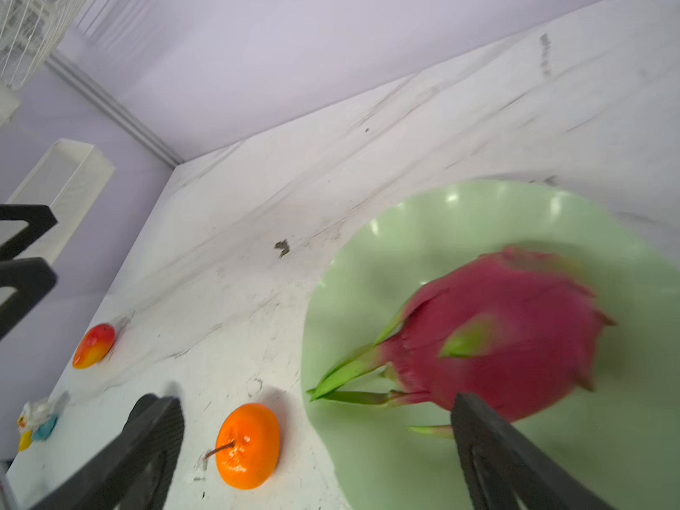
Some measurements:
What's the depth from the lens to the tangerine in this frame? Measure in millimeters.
It's about 250 mm away.
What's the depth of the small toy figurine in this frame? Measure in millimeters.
It's about 498 mm away.
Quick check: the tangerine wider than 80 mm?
No
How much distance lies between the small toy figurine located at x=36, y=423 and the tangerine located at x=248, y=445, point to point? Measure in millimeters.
That's roughly 506 mm.
